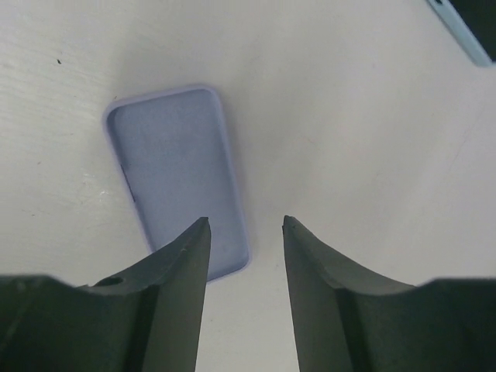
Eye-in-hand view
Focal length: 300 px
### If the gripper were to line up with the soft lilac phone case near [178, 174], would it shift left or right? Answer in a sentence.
Horizontally, the soft lilac phone case is offset from the gripper to the left.

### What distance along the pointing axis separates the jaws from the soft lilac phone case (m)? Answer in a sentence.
The remaining forward travel before the fingers are even with the soft lilac phone case is 0.063 m.

